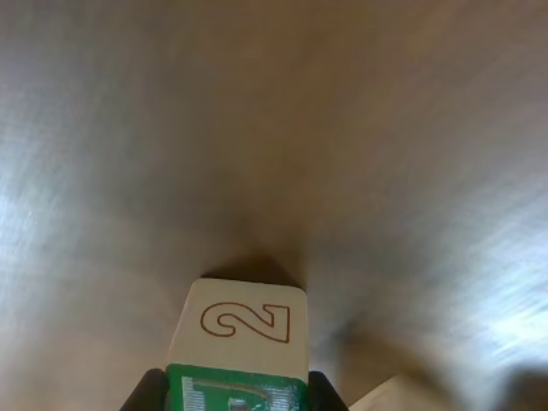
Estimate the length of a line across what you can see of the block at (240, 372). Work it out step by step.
True span: about 2.9 cm
Opposite edges: (168, 372), (307, 372)
Span in pixels = 307 - 168 = 139 px
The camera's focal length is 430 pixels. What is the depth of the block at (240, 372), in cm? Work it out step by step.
Depth = focal length * true span / span in pixels = 430 * 2.9 / 139 = 9.0 cm
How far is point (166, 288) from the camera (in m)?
0.120
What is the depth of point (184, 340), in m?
0.095
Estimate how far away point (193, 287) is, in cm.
11.0
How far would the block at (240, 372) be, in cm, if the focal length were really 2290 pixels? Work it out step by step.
Depth = focal length * true span / span in pixels = 2290 * 2.9 / 139 = 47.8 cm
